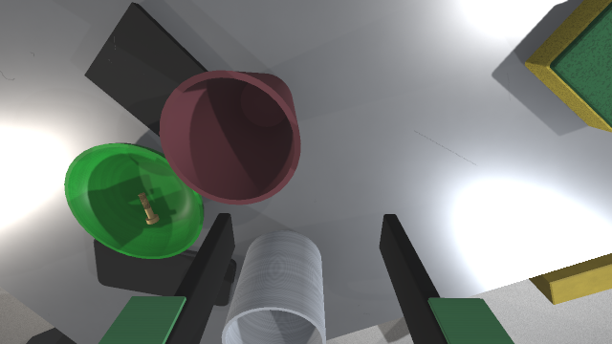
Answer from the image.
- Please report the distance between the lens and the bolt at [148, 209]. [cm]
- Approximately 26.3 cm.
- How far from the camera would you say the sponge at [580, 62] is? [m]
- Approximately 0.185 m.
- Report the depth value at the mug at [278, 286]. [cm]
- Approximately 22.0 cm.
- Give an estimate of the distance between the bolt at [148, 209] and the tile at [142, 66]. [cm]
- Approximately 13.4 cm.
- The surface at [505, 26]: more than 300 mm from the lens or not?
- No.
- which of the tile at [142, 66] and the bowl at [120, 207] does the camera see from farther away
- The bowl.
